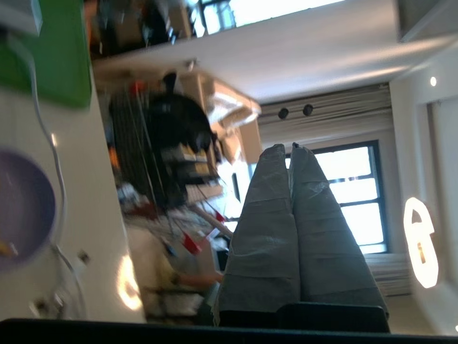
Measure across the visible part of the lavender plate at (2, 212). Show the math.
Physical span: about 19.9 cm
Opposite edges: (2, 148), (2, 271)
Span in pixels = 271 - 148 = 123 px
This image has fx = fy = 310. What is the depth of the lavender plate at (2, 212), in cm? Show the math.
Distance = focal length * physical span / span in pixels = 310 * 19.9 / 123 = 50.2 cm
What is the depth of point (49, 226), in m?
0.564
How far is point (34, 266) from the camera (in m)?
0.549
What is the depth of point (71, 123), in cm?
67.9
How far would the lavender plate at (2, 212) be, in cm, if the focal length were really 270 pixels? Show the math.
Distance = focal length * physical span / span in pixels = 270 * 19.9 / 123 = 43.7 cm
